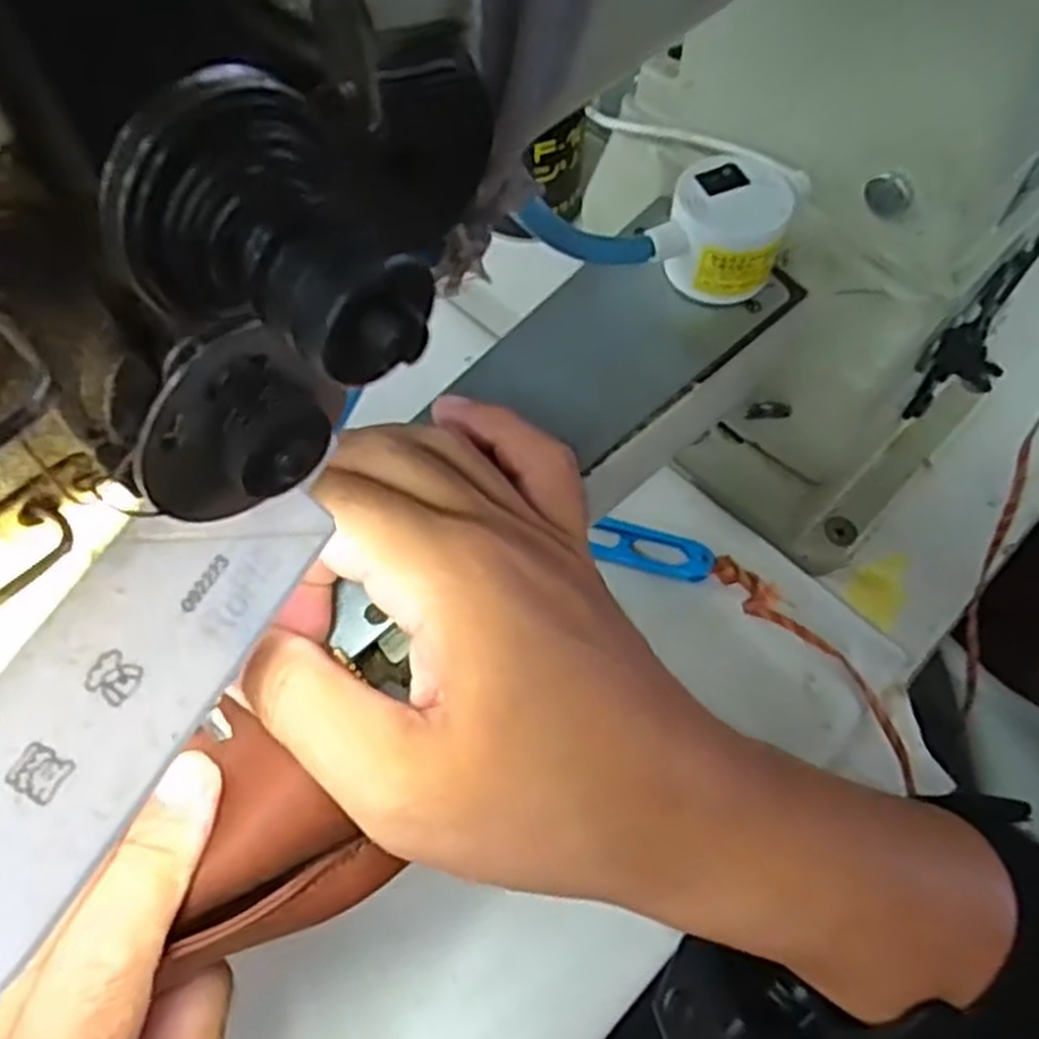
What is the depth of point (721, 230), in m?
0.265
